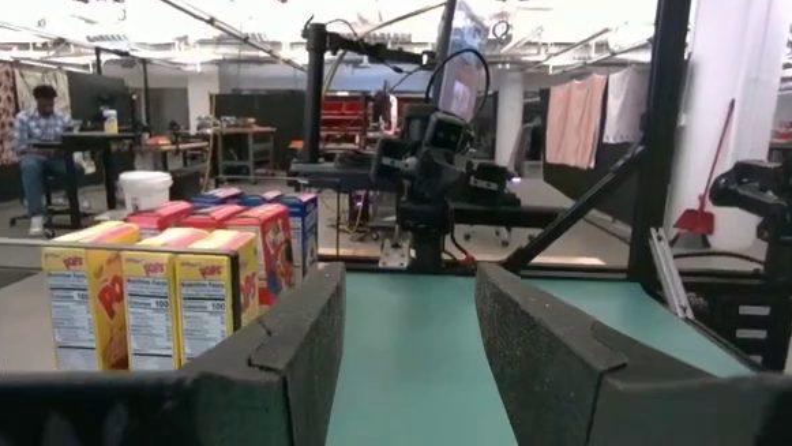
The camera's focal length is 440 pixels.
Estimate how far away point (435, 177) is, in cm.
58.1
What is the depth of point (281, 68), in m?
5.379
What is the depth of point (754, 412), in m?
0.037
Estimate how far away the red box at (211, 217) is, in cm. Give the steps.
True size ~ 6.6 cm
Endpoints: (180, 224), (242, 212)
Size in the image = sqrt((242 - 180)**2 + (224 - 212)**2) = 63 px
Depth = focal length * true size / size in the image = 440 * 6.6 / 63 = 46.1 cm
